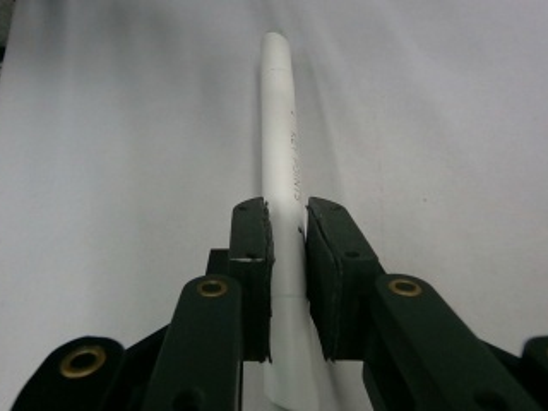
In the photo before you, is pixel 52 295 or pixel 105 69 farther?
pixel 105 69

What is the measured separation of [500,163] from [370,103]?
0.056m

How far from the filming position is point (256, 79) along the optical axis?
0.176 metres

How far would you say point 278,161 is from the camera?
0.382 ft

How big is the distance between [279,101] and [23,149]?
0.120 m

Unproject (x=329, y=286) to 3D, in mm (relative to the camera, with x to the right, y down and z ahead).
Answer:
(11, 16, 76)

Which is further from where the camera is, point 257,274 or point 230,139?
point 230,139

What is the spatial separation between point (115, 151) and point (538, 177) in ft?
0.558

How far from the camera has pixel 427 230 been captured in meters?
0.136

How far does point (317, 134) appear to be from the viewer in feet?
0.521

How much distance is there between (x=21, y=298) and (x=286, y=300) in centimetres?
10.7

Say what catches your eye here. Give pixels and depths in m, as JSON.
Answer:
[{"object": "white pen", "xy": [283, 161], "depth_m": 0.116}]

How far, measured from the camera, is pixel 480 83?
166mm

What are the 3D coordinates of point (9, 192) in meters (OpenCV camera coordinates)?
(-0.114, -0.006, 0.154)

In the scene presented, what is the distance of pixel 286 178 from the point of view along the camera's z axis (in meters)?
0.111

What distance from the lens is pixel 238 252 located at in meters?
0.075

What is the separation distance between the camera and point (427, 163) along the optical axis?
149 mm

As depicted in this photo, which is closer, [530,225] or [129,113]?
[530,225]
